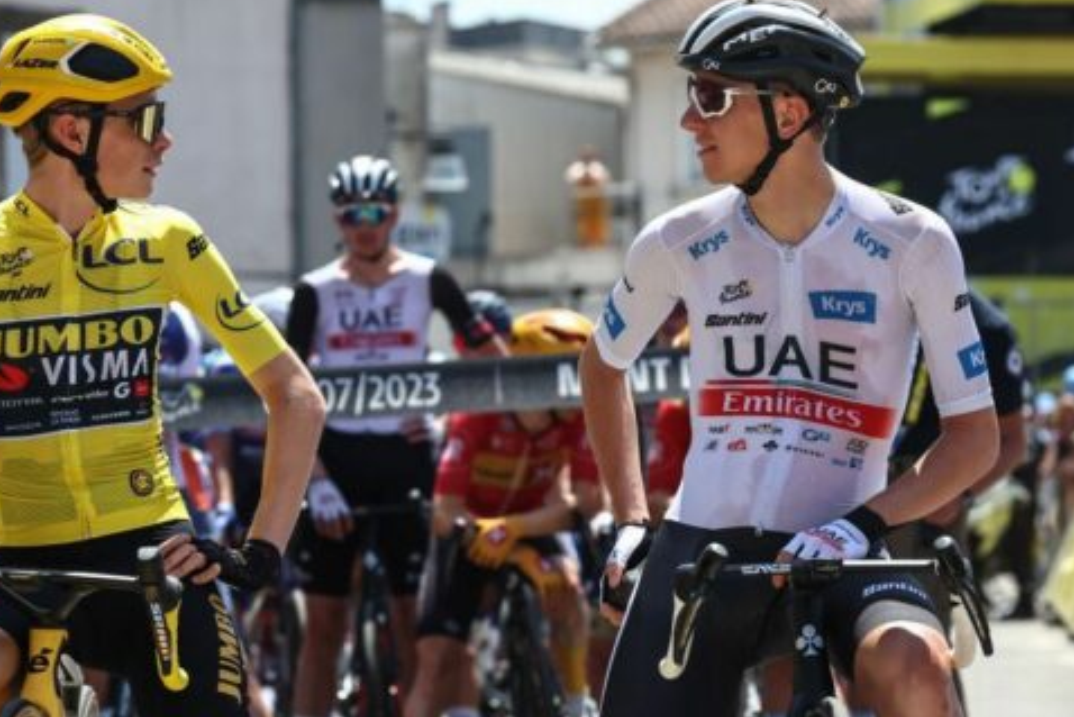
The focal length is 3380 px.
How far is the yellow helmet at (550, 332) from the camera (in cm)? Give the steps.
Edge pixels: (510, 332), (593, 330)
Actual size ≈ 30.3 cm
Apparent size = √((593 - 510)² + (332 - 330)²) = 83 px
Depth = focal length · actual size / apparent size = 3380 · 30.3 / 83 = 1233.9 cm
